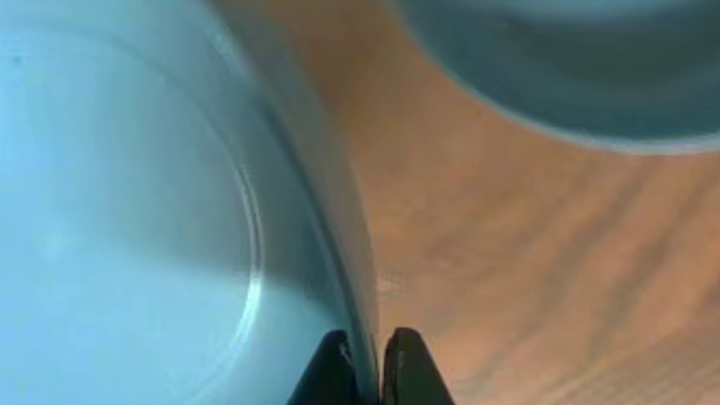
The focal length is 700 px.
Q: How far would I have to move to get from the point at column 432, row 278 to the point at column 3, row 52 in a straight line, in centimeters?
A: 17.2
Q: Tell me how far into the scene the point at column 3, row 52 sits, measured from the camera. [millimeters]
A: 133
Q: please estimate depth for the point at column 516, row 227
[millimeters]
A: 256
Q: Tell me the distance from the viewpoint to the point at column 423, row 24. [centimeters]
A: 22.0
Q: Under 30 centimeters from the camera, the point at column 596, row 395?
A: Yep
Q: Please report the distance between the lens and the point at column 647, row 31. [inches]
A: 9.6
